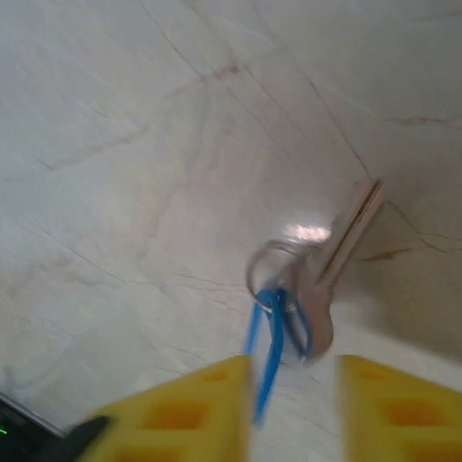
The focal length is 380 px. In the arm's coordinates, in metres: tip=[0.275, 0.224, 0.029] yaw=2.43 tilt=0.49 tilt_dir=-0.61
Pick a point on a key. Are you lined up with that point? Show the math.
Key: at (310, 278)
Going straight down, the gripper lands at: (325, 325)
Error right in the image ≈ -0.005 m
Error up in the image ≈ 0.015 m
Image right, in the arm's axes = (cos(yaw), sin(yaw)) = (cos(2.43), sin(2.43)) = (-0.757, 0.653)
Image up, in the arm's axes = (-sin(yaw), cos(yaw)) = (-0.653, -0.757)
Move = error right × image right + error up × image up = -0.005 × (-0.757, 0.653) + 0.015 × (-0.653, -0.757) = (-0.006, -0.015) m
Goal = tip + move = (0.275, 0.224) + (-0.006, -0.015) = (0.269, 0.209) m
Length of the move = √((-0.006)² + (-0.015)²) = 0.016 m
Lined up (within 0.02 m)? 0.016 < 0.02, so yes
